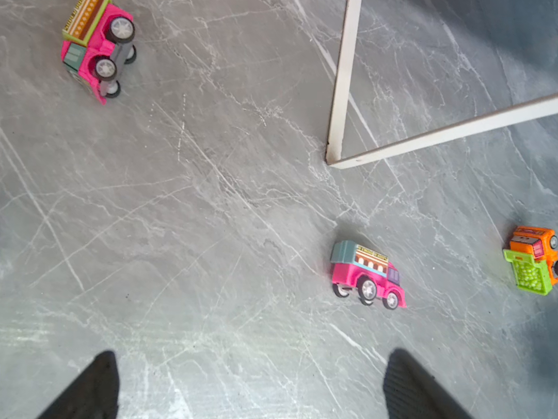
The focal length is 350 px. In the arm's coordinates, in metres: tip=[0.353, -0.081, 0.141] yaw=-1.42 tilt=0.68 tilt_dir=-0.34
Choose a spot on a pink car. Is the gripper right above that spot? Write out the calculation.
Pink car: at (367, 273)
Where the gripper would land: (177, 286)
Offset right in the image ≈ 0.121 m
Offset up in the image ≈ 0.004 m
Image right, in the arm's axes = (cos(yaw), sin(yaw)) = (cos(-1.42), sin(-1.42)) = (0.150, -0.989)
Image up, in the arm's axes = (-sin(yaw), cos(yaw)) = (0.989, 0.150)
Move = offset right * image right + offset up * image up = 0.121 * (0.150, -0.989) + 0.004 * (0.989, 0.150) = (0.022, -0.119) m
Goal = tip + move = (0.353, -0.081) + (0.022, -0.119) = (0.375, -0.200) m
Distance to move = sqrt(0.022^2 + (-0.119)^2) = 0.121 m
Lined up (within 0.02 m)? 0.121 >= 0.02, so no
